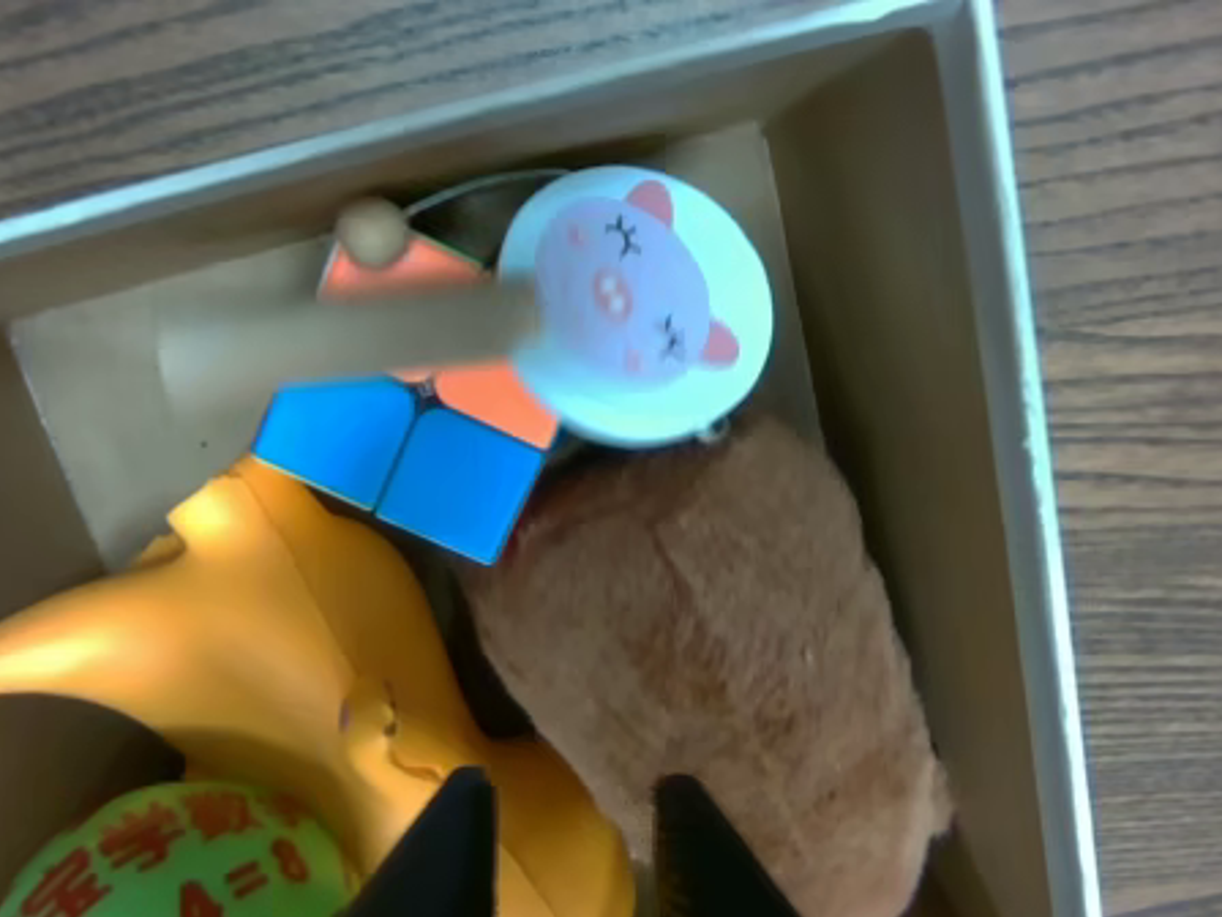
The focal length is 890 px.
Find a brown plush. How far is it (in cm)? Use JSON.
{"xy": [683, 623], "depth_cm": 14.6}
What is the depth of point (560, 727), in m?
0.157
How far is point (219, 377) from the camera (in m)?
0.209
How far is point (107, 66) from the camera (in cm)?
19.2
